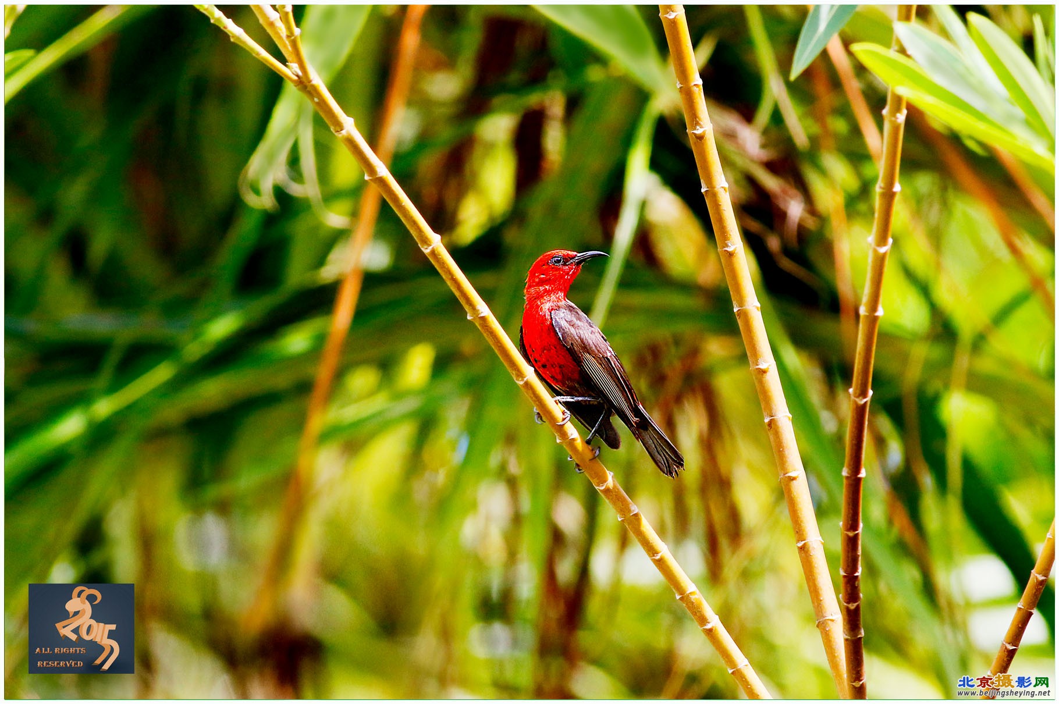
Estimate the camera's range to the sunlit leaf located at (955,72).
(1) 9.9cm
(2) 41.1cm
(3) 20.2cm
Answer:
2
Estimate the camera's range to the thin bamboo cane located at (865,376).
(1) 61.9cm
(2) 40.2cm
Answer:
2
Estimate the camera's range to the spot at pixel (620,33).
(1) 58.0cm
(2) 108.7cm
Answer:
1
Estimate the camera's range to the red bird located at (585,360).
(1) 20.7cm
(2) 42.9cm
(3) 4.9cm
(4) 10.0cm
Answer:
2
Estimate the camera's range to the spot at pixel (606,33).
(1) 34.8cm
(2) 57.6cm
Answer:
2
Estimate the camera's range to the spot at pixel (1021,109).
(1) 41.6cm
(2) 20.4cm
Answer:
1
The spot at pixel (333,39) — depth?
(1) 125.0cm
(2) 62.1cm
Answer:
2
